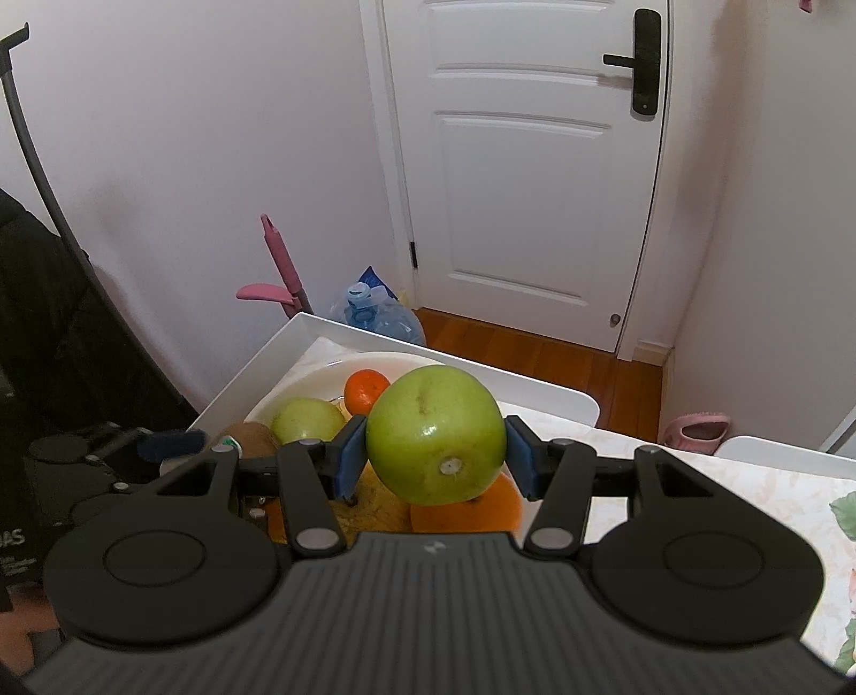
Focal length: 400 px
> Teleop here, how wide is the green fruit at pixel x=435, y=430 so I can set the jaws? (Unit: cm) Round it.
4 centimetres
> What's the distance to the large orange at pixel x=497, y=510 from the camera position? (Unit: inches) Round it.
7 inches
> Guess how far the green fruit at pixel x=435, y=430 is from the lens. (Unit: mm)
112 millimetres
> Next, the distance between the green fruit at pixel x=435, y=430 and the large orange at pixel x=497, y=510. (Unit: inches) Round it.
4 inches
